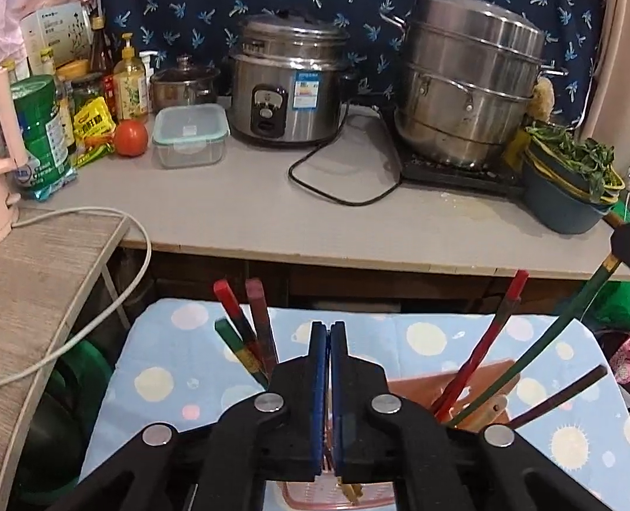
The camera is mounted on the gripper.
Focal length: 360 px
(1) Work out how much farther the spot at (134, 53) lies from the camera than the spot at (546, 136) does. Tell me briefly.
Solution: Just about 90 mm.
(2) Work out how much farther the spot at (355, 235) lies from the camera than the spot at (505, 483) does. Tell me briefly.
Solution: Just about 486 mm.
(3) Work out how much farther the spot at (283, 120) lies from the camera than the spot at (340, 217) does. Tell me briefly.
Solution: Just about 96 mm.
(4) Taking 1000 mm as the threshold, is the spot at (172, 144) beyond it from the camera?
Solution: no
